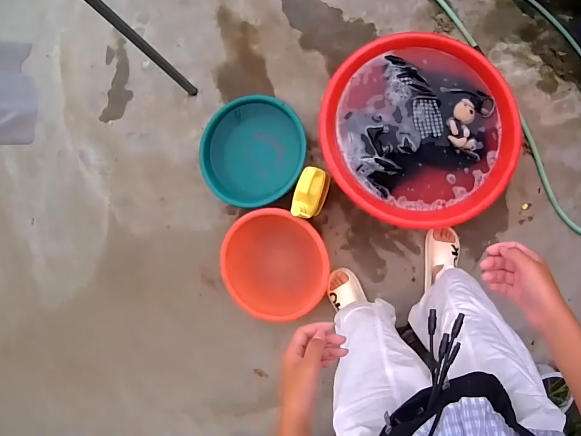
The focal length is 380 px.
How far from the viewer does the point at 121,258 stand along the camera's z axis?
1.479 meters

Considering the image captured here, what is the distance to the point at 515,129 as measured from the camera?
3.046ft

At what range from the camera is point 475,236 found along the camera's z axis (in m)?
1.111

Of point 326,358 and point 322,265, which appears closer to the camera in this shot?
point 326,358

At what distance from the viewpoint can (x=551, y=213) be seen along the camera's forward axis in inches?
41.72

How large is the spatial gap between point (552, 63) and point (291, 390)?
1.340 m

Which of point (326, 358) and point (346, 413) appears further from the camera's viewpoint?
point (346, 413)

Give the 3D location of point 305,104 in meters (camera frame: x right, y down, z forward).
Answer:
(0.044, -0.403, 1.312)

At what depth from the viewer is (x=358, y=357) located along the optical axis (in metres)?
0.678

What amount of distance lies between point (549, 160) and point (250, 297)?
1.128 m

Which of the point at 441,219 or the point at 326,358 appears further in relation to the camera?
the point at 441,219

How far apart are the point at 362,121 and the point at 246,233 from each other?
0.495m

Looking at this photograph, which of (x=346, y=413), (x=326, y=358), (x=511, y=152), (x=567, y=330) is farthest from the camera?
(x=511, y=152)

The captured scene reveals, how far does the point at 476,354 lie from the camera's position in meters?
0.527

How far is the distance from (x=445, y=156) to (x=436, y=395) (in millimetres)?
796

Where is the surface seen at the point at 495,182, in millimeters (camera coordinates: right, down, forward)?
(578, -113, 967)

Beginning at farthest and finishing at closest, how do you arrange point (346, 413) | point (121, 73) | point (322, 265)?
point (121, 73) > point (322, 265) > point (346, 413)

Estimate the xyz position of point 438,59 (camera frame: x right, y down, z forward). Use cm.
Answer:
(41.7, -48.4, 99.8)

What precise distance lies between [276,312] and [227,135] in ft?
2.163

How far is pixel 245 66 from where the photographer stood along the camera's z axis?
130.1cm

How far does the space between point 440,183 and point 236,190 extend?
0.627 metres

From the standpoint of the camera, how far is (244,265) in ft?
4.021

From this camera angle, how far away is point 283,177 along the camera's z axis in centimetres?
117.3
